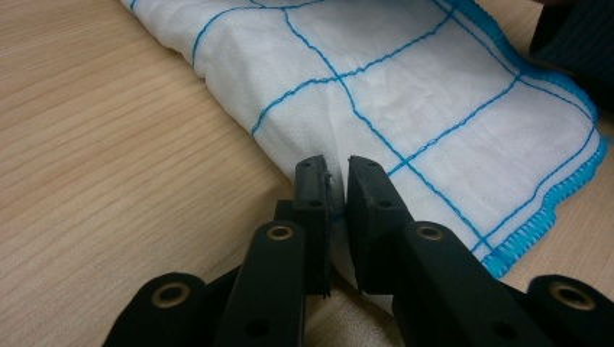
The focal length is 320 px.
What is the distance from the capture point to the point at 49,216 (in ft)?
0.330

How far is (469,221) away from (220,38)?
11.7 centimetres

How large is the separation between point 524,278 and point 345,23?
0.432 feet

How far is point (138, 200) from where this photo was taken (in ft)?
0.350

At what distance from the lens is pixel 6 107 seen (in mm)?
119

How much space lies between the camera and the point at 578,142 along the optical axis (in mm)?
138

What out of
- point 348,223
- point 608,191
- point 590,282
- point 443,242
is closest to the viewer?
point 443,242

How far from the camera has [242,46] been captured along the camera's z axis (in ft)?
0.386

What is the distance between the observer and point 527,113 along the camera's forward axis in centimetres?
14.6

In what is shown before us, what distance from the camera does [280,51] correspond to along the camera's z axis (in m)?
0.122

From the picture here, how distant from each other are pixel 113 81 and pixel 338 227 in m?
0.113

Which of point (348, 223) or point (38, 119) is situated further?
point (38, 119)

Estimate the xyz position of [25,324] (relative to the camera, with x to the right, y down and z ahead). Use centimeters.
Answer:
(-7.7, 4.1, 8.5)

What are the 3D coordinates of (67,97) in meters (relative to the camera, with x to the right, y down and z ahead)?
(-0.096, -0.031, 0.125)

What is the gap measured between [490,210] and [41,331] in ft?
0.487

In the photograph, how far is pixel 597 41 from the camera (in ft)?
0.447

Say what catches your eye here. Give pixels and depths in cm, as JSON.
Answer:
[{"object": "cloth", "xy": [404, 87], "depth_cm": 14.3}]

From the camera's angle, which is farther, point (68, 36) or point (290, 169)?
point (68, 36)
